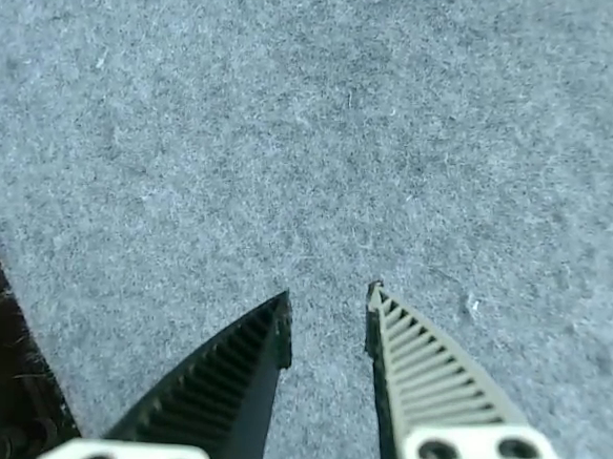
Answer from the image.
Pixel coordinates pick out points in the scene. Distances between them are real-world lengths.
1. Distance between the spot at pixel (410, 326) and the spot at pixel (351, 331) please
Roughly 0.066 meters.
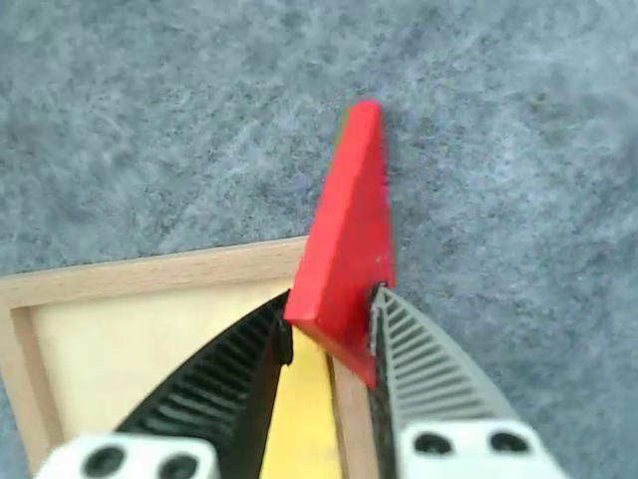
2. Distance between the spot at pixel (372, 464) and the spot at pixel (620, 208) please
Roughly 0.109 meters.
